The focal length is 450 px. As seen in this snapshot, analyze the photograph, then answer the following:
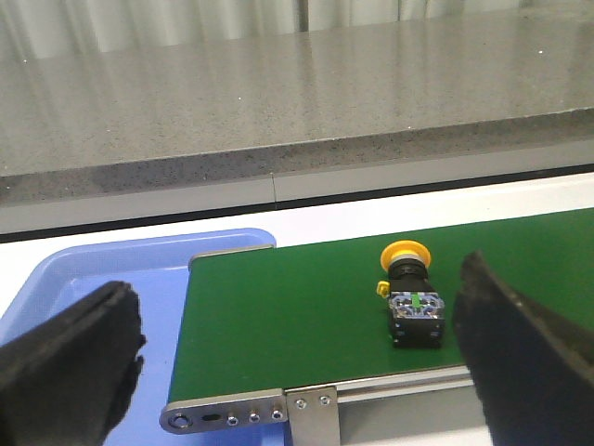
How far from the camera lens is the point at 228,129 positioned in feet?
2.034

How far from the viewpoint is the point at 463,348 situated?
0.100m

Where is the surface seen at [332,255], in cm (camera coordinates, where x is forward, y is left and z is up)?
(41.0, -3.2, -4.8)

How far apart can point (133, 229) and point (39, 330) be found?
552 mm

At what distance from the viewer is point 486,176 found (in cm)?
62.4

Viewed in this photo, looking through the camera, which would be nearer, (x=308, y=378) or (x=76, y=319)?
(x=76, y=319)

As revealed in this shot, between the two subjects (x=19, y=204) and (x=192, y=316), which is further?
(x=19, y=204)

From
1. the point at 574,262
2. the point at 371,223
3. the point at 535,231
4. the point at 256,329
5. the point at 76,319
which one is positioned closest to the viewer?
the point at 76,319

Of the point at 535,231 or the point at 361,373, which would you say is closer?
the point at 361,373

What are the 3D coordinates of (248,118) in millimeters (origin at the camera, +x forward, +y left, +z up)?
(654, 71, 120)

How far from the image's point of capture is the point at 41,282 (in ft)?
1.582

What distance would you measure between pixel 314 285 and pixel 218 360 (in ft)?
0.324

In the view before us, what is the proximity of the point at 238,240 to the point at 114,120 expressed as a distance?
32.0 centimetres

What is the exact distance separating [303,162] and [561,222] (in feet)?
0.959

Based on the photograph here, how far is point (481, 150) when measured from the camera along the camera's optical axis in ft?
1.953

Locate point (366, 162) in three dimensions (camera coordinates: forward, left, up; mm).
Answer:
(592, -89, 52)

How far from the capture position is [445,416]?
1.140ft

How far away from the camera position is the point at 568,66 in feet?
2.355

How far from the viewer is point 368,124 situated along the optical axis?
0.607 metres

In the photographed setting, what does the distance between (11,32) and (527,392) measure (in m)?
1.280

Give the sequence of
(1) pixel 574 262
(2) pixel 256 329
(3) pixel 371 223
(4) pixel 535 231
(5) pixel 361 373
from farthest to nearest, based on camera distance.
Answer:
(3) pixel 371 223, (4) pixel 535 231, (1) pixel 574 262, (2) pixel 256 329, (5) pixel 361 373

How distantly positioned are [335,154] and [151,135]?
25.3 centimetres

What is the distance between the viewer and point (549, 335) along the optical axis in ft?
0.239
